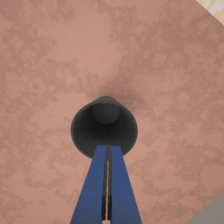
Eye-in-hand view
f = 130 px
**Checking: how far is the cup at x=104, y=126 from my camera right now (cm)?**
26.0 cm.

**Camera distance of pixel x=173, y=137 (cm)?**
29.0 cm.

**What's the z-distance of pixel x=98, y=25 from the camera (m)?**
0.217 m.

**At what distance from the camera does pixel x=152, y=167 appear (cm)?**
31.5 cm.

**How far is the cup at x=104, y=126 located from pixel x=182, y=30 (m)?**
0.226 m.

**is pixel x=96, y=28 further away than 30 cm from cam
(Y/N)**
N.

